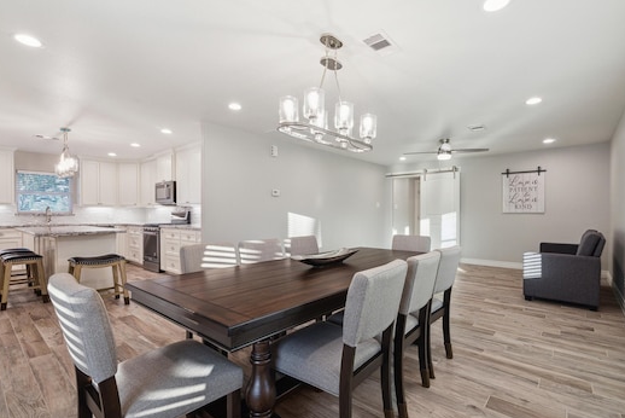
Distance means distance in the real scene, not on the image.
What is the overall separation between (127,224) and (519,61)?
7.51m

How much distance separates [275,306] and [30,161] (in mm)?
7410

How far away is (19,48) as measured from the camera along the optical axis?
2.37 metres

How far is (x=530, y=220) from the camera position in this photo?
5.89m

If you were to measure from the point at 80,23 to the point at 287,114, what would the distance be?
1443mm

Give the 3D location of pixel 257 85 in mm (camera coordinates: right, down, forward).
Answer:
(-520, -1182, 2982)

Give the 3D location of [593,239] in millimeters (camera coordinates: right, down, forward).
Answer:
(3431, 379, 3632)

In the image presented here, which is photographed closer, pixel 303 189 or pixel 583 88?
pixel 583 88

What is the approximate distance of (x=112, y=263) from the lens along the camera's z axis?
13.1 feet

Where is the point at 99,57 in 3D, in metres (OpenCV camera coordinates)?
(-1.68, -1.19, 2.50)

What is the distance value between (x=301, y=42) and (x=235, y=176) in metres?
2.54

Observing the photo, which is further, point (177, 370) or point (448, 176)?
point (448, 176)

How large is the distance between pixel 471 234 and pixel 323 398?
5.78 metres

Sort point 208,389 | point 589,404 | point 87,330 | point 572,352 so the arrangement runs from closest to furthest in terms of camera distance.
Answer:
point 87,330
point 208,389
point 589,404
point 572,352

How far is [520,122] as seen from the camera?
407cm

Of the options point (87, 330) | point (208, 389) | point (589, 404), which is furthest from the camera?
point (589, 404)

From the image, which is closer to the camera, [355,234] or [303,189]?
[303,189]

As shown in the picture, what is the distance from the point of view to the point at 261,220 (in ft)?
15.7

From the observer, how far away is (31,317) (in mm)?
3391

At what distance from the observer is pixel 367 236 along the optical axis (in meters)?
7.17

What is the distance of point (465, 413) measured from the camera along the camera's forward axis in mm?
1728

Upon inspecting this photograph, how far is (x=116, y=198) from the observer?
7056mm

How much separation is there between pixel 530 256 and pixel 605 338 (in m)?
1.38
